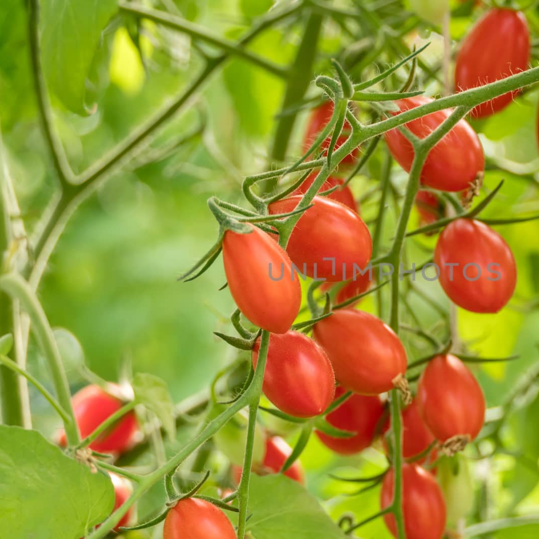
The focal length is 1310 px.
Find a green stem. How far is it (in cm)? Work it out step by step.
Pixel: (45, 346)
Opposite edges: (14, 273), (79, 441)
Size in pixels = √((79 − 14)² + (441 − 273)²) = 180 px
True size ≈ 6.5 cm
Depth = focal length × true size ÷ size in pixels = 1310 × 6.5 ÷ 180 = 47.3 cm
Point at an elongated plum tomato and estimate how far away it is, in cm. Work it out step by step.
Pixel: (493, 56)
Opposite edges: (471, 115), (510, 9)
Size in pixels = √((510 − 471)² + (115 − 9)²) = 113 px
True size ≈ 4.3 cm
Depth = focal length × true size ÷ size in pixels = 1310 × 4.3 ÷ 113 = 49.8 cm
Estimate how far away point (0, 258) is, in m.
0.521
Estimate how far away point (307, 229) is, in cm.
39.8
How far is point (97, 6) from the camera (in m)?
0.456
